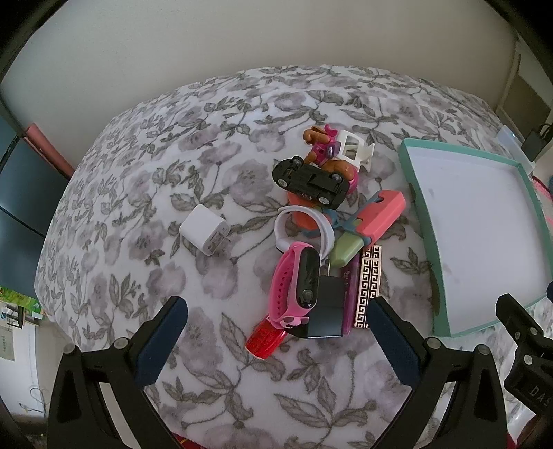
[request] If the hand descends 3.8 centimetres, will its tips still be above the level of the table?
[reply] yes
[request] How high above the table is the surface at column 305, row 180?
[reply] 4.3 centimetres
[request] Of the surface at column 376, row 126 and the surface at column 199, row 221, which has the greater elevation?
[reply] the surface at column 199, row 221
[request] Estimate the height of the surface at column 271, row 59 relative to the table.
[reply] 1.7 centimetres
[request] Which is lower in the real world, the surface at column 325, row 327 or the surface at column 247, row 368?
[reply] the surface at column 247, row 368
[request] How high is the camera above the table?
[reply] 20.3 centimetres
